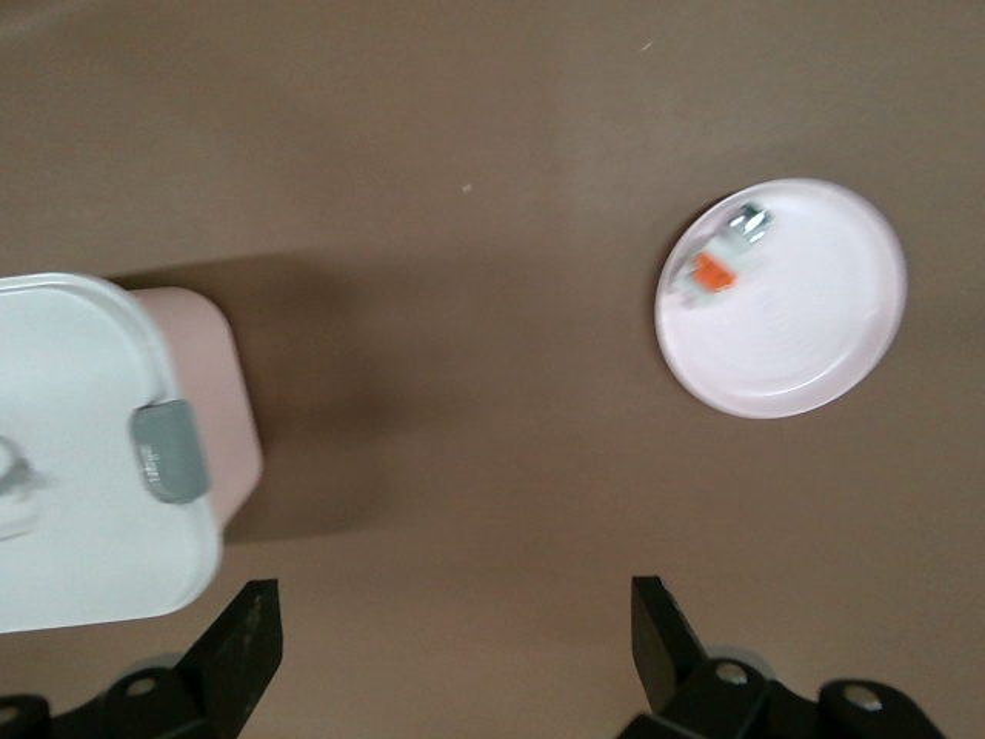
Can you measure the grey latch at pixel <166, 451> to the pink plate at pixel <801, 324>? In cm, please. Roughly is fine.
About 47 cm.

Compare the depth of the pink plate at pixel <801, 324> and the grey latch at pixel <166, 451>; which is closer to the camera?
The grey latch.

